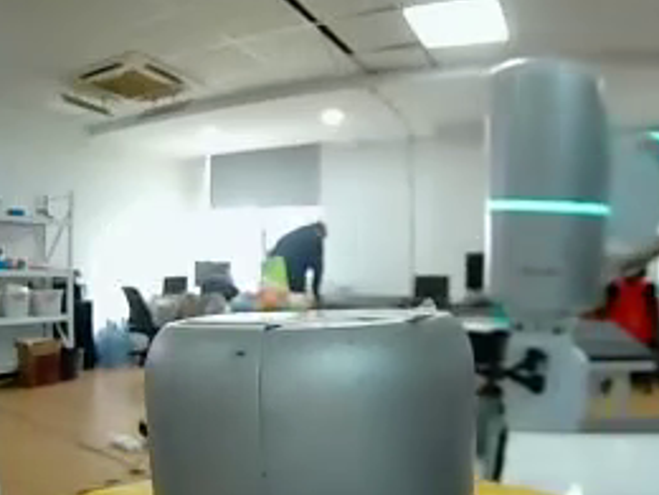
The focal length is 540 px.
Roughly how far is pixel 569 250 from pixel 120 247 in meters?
5.491

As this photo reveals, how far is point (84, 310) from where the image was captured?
4.839 metres

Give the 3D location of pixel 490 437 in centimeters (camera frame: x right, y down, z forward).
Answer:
(12.6, 14.8, 38.9)

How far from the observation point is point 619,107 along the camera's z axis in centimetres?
421.8

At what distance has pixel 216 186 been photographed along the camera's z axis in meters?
5.676

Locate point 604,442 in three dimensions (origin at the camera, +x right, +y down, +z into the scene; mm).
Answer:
(388, 274, 652)

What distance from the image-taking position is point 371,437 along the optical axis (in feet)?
0.221

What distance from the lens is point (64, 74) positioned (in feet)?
12.722

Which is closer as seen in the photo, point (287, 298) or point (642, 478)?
point (642, 478)

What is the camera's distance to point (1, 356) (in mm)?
3974

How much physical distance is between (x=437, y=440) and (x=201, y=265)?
5.533 meters

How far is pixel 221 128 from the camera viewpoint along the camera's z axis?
5.113 m

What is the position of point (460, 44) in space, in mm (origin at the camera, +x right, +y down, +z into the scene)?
(924, -1441, 3547)

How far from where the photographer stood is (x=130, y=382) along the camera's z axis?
4.348m

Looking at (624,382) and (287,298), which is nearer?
(624,382)

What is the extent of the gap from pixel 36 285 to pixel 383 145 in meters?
3.560

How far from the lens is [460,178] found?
15.777ft

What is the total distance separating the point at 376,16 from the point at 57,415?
3.393 meters

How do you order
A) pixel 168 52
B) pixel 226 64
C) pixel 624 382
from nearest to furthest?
pixel 624 382
pixel 168 52
pixel 226 64

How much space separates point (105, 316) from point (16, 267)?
4.133 ft

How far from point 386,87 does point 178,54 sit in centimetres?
169.2

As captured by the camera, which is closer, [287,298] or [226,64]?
[287,298]

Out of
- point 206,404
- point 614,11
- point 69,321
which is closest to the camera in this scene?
point 206,404
